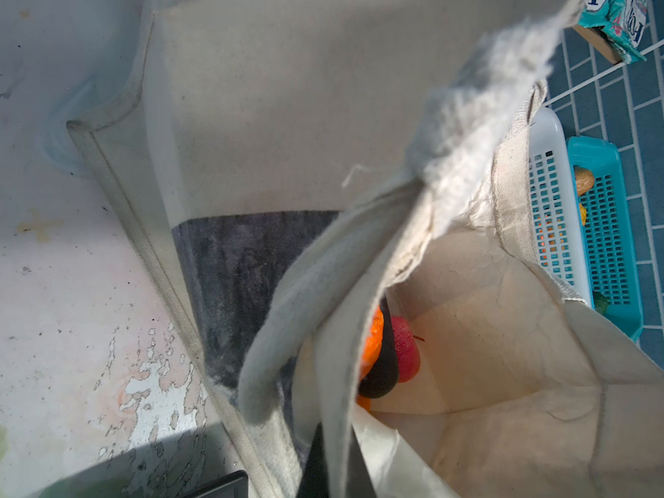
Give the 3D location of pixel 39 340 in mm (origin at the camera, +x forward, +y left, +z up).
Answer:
(194, 207, -61)

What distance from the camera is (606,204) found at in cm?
59.0

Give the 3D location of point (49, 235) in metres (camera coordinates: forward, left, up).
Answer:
(0.206, 0.206, 0.009)

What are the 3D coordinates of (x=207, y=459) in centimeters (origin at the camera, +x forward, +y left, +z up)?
(23.3, 11.0, -17.3)

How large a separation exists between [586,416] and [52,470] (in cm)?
37.4

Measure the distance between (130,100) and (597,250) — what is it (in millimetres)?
844

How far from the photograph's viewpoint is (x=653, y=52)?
1.779 feet

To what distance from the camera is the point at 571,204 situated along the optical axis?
0.42m

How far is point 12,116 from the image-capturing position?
206 millimetres

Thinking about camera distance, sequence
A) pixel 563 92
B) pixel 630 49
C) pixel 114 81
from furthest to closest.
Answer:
1. pixel 563 92
2. pixel 630 49
3. pixel 114 81

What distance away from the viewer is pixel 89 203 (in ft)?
0.72

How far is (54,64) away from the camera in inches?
8.79

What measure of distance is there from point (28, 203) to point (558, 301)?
1.346ft

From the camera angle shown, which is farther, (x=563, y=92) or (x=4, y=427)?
(x=563, y=92)

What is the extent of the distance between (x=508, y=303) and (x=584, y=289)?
0.930 feet

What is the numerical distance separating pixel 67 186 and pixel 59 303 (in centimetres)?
8.2

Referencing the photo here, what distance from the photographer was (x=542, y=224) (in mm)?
443

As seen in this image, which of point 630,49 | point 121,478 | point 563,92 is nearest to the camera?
point 121,478

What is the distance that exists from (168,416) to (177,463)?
0.125 feet

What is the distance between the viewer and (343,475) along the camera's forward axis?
0.201 ft

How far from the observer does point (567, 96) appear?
64.7 centimetres

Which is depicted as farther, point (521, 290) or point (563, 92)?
point (563, 92)

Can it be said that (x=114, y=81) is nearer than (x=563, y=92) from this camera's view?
Yes
